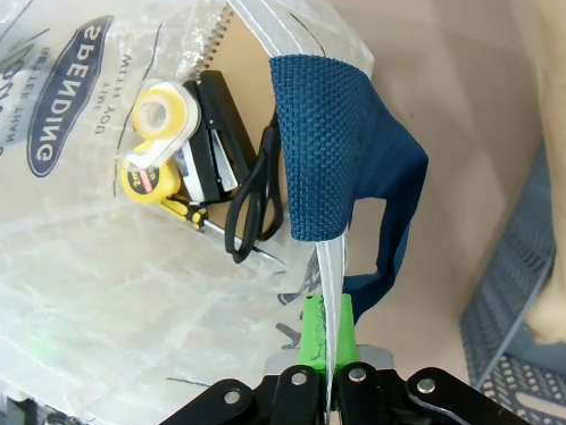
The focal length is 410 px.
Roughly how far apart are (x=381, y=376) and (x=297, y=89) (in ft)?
0.250

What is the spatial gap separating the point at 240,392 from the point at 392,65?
0.930 ft

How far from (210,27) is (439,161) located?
0.214 m

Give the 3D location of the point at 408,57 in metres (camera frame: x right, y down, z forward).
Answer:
(0.099, -0.124, 0.304)

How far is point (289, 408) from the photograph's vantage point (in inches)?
3.50

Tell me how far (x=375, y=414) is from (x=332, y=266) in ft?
0.134

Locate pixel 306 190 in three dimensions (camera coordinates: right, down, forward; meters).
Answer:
(0.006, -0.005, 0.100)

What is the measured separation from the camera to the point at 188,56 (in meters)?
0.322

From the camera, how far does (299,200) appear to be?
0.333ft

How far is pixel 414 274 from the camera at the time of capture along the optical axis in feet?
1.084

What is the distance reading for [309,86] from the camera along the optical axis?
9.3 cm

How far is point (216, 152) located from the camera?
313mm

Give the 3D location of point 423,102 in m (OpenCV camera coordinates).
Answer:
(0.110, -0.087, 0.307)

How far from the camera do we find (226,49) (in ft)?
1.048

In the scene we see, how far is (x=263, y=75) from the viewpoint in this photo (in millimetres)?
318

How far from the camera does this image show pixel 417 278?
0.330m
